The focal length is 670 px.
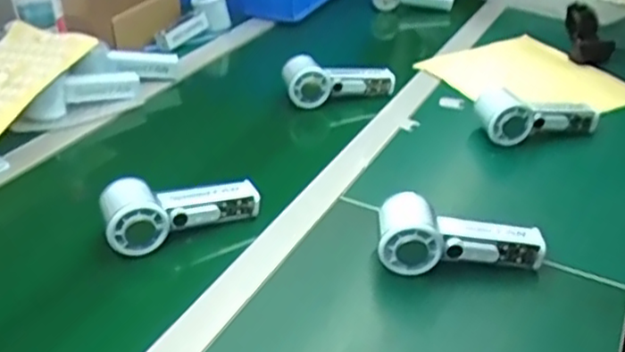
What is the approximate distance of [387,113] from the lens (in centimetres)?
91.0

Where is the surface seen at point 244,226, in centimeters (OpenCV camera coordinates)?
(-7.3, 5.4, 71.1)

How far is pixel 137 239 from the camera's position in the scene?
642 millimetres

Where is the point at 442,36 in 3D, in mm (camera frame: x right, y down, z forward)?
(263, -283, 1349)

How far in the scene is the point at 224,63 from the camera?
1.298 metres

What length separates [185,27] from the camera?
1135mm

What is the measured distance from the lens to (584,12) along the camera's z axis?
1.202 m

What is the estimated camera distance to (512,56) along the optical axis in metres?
1.064

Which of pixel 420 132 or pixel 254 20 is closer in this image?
pixel 420 132

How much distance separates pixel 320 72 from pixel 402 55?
0.574 metres

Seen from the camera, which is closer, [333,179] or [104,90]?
[333,179]

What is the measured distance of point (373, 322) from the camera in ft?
1.930

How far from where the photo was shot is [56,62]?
0.847m

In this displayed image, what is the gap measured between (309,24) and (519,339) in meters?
0.973

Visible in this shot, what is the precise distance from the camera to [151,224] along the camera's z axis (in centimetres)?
64.2

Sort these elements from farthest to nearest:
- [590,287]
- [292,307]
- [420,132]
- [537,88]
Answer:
[537,88], [420,132], [590,287], [292,307]

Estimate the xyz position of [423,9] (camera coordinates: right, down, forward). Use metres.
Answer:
(0.225, -0.338, 1.352)

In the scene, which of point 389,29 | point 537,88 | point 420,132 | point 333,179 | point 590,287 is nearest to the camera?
point 590,287

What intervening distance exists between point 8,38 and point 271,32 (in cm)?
50.2

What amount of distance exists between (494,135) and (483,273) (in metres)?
0.254

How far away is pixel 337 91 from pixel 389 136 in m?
0.113

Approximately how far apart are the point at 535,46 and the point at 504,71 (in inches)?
2.42
